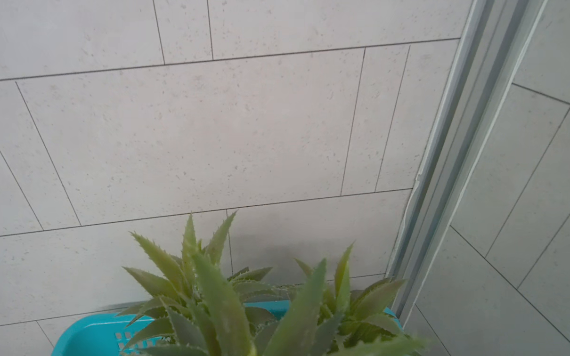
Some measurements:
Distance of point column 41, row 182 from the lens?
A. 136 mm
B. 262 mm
B.
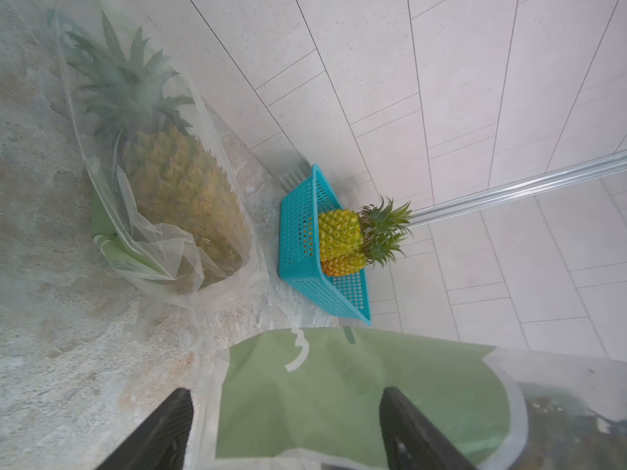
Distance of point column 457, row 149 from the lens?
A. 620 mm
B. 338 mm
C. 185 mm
A.
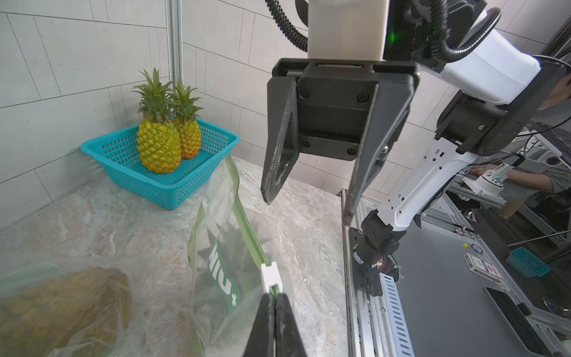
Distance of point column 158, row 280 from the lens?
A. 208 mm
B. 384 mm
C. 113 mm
B.
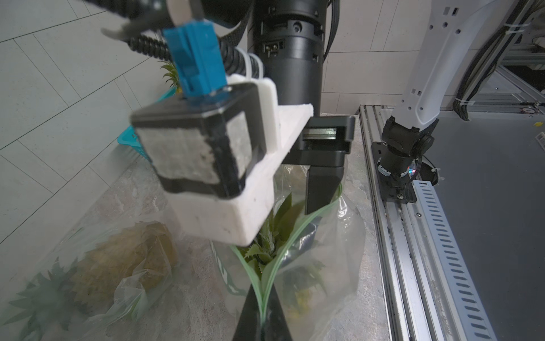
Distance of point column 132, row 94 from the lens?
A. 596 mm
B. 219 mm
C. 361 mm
A.
